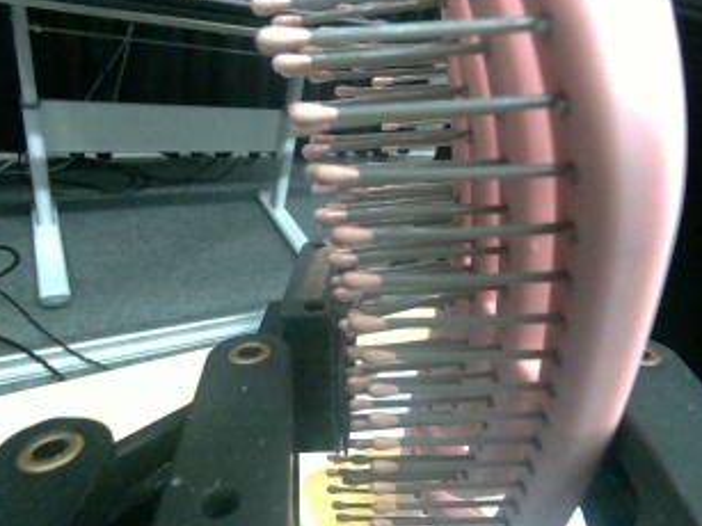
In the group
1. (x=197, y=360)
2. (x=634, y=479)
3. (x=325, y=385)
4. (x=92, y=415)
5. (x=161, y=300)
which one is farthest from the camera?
(x=161, y=300)

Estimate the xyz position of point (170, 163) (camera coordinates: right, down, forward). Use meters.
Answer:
(-0.728, -0.403, 2.030)

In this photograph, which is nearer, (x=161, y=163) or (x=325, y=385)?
(x=325, y=385)

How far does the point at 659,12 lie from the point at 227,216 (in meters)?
1.816

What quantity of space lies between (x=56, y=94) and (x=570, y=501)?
1725 mm

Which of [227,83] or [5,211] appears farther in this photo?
[227,83]

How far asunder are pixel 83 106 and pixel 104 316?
59.8 centimetres

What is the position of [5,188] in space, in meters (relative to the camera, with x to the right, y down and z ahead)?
(-1.113, -0.240, 1.630)

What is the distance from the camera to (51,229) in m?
1.461

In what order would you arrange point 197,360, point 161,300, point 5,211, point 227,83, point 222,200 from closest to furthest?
point 197,360, point 161,300, point 5,211, point 227,83, point 222,200

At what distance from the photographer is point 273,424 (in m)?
0.062

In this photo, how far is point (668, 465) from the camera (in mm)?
54

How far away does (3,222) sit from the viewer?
4.914ft

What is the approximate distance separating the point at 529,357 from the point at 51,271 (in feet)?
4.931

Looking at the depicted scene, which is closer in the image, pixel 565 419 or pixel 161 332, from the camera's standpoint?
pixel 565 419

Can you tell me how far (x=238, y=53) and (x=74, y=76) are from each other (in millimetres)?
507

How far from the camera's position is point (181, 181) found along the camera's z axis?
1.925 m

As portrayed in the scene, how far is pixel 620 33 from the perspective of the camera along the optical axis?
0.147 ft

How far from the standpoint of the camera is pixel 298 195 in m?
2.030

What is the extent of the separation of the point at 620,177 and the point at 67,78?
172.0 centimetres

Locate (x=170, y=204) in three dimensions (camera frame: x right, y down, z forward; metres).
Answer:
(-0.638, -0.207, 1.780)

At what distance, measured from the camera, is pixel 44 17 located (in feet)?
4.280

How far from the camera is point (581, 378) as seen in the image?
0.197ft
